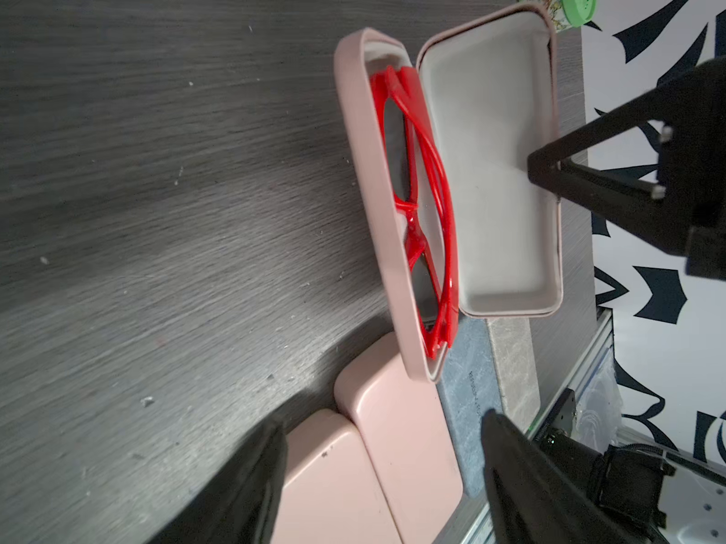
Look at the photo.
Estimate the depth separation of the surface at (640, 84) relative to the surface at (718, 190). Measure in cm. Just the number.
33.3

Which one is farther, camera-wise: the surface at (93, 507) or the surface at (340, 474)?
surface at (340, 474)

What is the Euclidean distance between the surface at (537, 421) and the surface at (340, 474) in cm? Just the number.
35.7

